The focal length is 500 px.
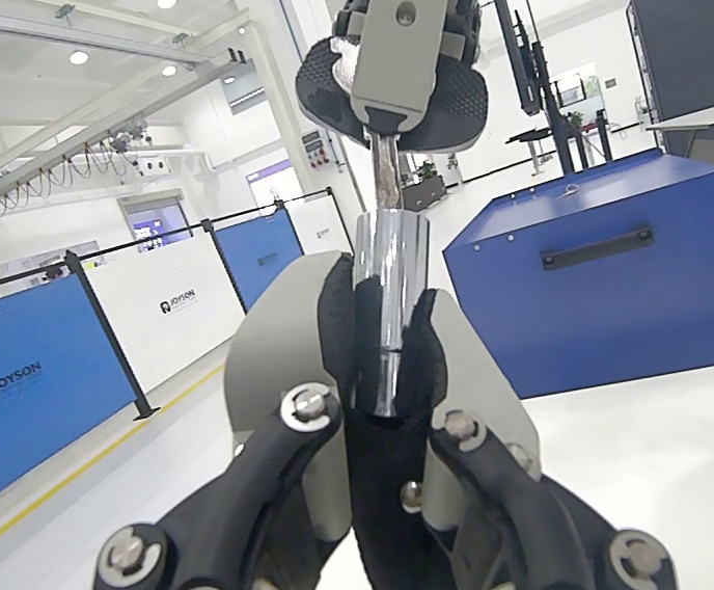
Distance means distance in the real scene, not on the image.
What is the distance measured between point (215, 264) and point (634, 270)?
14.226 ft

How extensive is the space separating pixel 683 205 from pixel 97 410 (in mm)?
3574

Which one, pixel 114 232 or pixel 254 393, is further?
pixel 114 232

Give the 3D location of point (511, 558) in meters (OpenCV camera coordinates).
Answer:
(0.022, 0.038, 0.069)

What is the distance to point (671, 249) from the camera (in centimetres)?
60.7

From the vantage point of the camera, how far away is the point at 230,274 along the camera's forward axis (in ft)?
15.713

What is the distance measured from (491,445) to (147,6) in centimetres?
706.7

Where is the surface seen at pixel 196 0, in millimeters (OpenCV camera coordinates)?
(-1946, -3568, 6054)

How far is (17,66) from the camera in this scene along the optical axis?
18.104ft

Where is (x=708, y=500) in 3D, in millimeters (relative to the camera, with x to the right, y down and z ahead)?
(288, 169, 380)

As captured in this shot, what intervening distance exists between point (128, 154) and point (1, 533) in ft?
17.159

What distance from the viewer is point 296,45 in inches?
218.28

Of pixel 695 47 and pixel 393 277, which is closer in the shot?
pixel 393 277

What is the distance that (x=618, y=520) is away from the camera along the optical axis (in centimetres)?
39.8

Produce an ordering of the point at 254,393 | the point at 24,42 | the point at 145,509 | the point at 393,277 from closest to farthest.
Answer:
the point at 254,393
the point at 393,277
the point at 145,509
the point at 24,42

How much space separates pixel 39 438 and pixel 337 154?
15.016ft

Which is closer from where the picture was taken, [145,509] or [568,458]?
[568,458]

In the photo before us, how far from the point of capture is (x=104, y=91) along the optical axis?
651.7 cm

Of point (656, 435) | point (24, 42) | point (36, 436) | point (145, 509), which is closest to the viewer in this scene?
point (656, 435)

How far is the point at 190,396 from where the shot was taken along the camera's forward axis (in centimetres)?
366.2

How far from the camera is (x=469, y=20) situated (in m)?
0.150

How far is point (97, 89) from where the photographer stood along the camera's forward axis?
650.9 cm

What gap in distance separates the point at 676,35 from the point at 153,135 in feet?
20.395
